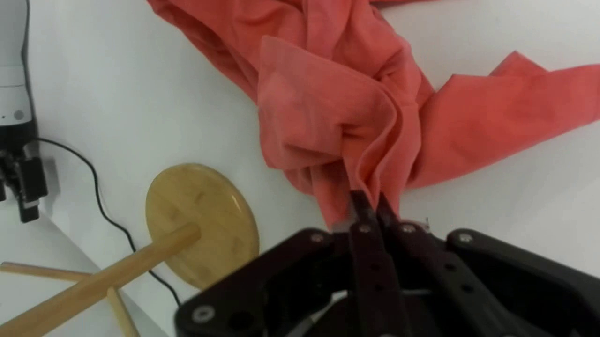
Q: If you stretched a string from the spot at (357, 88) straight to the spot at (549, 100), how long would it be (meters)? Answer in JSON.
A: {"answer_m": 0.123}
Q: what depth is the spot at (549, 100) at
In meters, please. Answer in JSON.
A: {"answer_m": 0.210}
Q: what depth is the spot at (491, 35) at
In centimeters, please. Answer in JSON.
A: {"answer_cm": 24.2}
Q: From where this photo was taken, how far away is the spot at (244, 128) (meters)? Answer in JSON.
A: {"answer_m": 0.359}
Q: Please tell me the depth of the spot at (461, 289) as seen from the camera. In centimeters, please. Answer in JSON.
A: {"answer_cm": 8.8}
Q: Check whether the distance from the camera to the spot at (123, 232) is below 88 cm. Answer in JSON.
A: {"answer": true}
